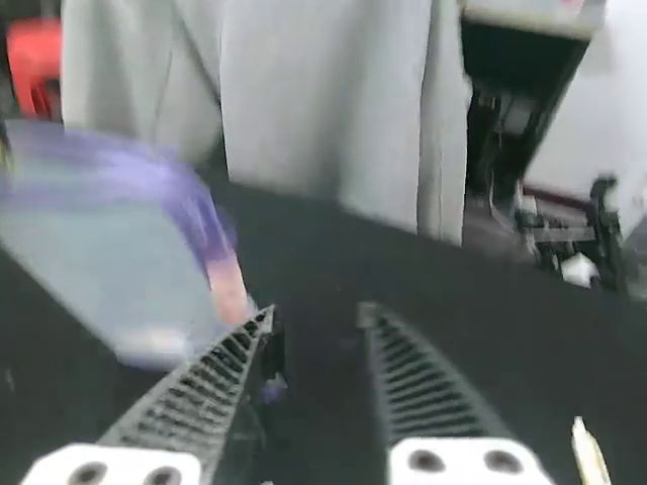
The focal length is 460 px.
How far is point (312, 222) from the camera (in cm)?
48.0
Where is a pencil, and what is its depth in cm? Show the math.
Position in the image: (587, 449)
Edge pixels: (575, 456), (599, 448)
Apparent size = sqrt((599 - 575)^2 + (456 - 448)^2) = 25 px
True size ≈ 1.9 cm
Distance from the camera = focal length * true size / apparent size = 460 * 1.9 / 25 = 35.0 cm
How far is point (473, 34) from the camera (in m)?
1.366
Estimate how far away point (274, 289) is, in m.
0.417
